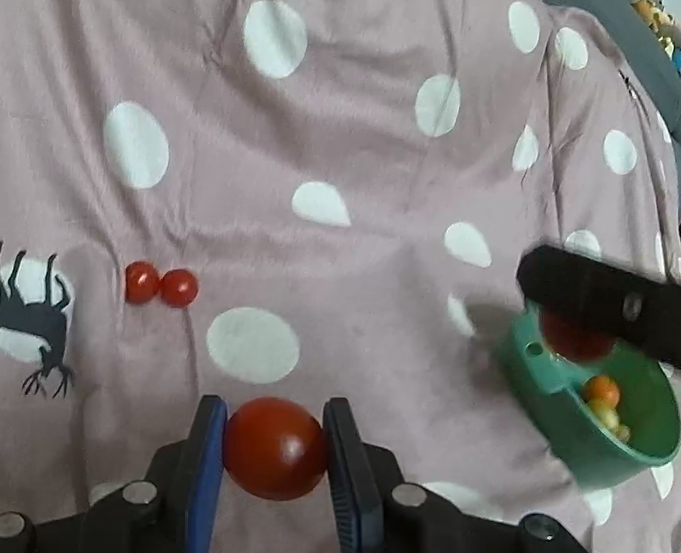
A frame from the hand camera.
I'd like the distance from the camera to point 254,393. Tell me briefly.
Close to 11.2 inches.
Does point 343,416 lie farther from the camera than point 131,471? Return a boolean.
False
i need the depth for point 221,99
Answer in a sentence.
It's about 14.4 inches away.
